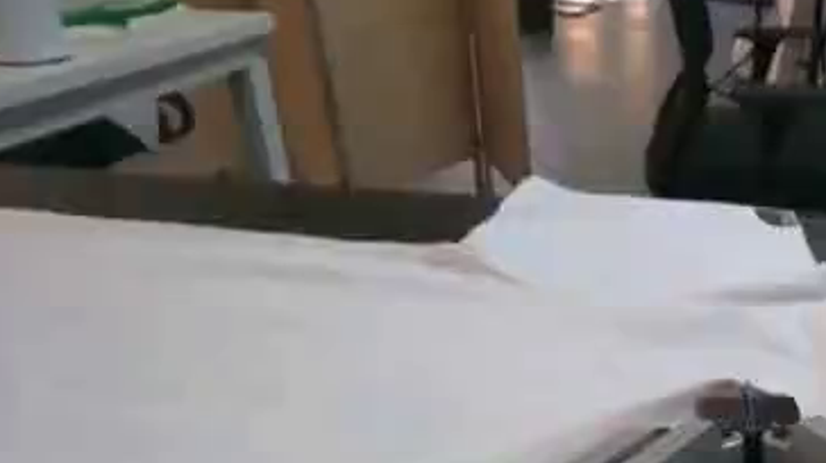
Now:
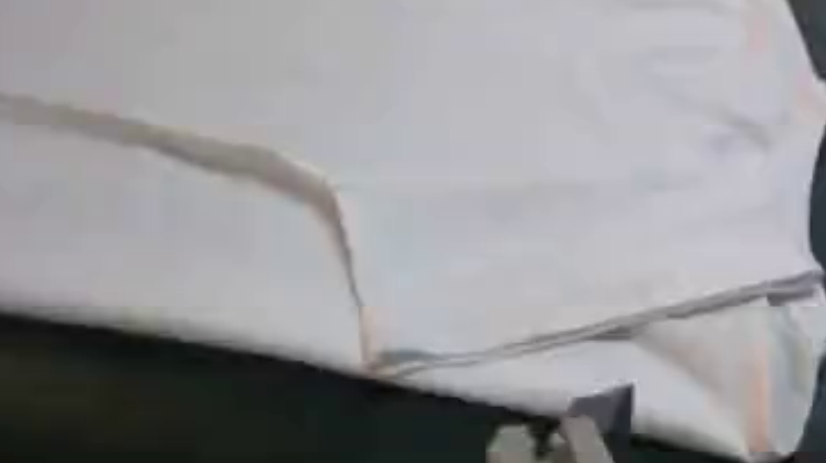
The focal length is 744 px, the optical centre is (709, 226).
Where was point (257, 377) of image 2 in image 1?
out of view
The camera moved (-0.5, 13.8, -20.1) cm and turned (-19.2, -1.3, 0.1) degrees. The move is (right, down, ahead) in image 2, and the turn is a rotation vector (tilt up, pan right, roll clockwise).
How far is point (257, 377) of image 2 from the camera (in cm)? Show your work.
Same point in image 1: out of view, so can't triangulate
Depth ≈ 28.2 cm
